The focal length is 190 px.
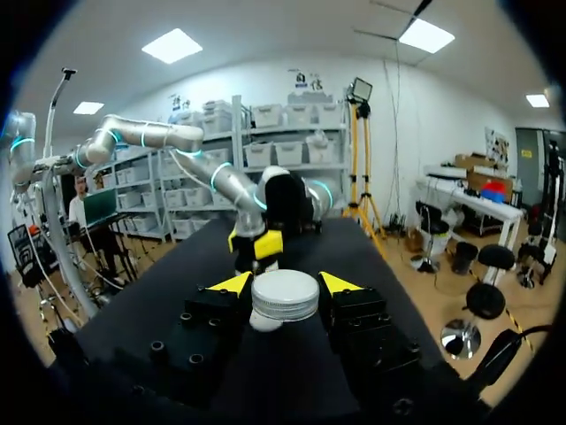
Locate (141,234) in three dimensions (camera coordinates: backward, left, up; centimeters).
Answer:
(-234.6, 238.4, -36.9)

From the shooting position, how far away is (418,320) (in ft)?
0.76

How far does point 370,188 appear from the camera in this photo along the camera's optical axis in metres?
2.21

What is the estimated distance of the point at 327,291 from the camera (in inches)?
3.57

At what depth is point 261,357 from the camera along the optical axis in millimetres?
221

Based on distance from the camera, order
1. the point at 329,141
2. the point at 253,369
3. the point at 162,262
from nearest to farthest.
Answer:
the point at 253,369 → the point at 162,262 → the point at 329,141

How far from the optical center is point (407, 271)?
1408mm

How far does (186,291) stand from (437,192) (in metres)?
2.43

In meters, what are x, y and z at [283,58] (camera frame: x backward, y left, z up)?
(-1.833, 0.057, 1.992)

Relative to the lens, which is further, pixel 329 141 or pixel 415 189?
pixel 415 189

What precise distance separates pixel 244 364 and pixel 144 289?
34.5 centimetres

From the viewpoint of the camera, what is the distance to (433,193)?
1.72m

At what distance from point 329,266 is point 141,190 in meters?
3.13

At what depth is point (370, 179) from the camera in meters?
2.17

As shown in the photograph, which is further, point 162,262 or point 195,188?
point 195,188

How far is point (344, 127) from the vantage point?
5.447 feet

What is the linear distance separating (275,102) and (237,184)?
1986 mm
